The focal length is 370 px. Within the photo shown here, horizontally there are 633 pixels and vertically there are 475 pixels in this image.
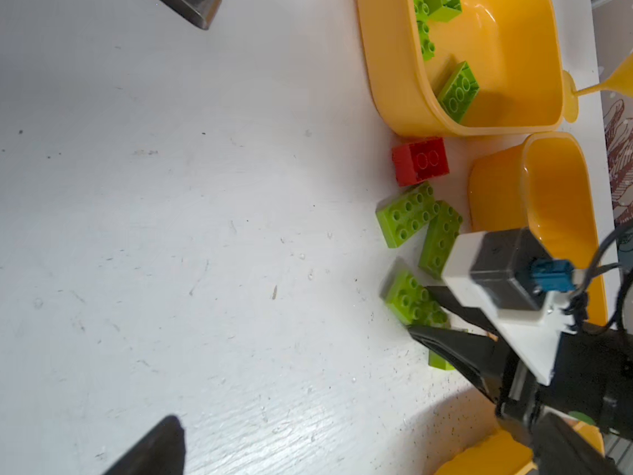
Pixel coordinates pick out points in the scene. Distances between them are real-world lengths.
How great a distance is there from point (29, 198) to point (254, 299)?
0.120 m

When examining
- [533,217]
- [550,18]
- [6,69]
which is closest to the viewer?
[6,69]

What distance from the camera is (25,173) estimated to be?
18.5 cm

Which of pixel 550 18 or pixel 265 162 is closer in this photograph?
pixel 265 162

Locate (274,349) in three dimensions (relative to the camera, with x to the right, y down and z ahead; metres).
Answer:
(-0.025, 0.066, 0.249)

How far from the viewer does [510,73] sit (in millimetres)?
407

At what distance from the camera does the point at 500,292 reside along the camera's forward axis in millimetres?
183

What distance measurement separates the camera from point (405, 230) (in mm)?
299

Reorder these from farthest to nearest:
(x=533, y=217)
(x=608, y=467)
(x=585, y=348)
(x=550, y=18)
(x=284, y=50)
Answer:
1. (x=533, y=217)
2. (x=550, y=18)
3. (x=284, y=50)
4. (x=585, y=348)
5. (x=608, y=467)

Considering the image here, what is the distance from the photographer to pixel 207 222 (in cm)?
22.8

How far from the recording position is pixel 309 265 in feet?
0.870

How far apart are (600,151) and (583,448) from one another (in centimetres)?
70.5

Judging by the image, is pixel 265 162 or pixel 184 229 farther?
pixel 265 162

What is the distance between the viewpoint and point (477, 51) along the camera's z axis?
39.0cm

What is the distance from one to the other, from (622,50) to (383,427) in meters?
0.771

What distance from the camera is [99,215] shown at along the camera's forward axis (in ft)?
0.656

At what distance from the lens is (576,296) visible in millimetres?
180

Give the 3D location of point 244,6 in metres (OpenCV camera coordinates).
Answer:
(-0.046, -0.141, 0.245)

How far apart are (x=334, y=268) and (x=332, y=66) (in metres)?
0.143

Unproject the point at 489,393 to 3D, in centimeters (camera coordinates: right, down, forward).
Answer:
(11.1, 9.2, 23.3)

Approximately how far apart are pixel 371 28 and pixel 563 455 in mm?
279

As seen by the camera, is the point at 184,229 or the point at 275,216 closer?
the point at 184,229

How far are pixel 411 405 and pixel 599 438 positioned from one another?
0.246 metres
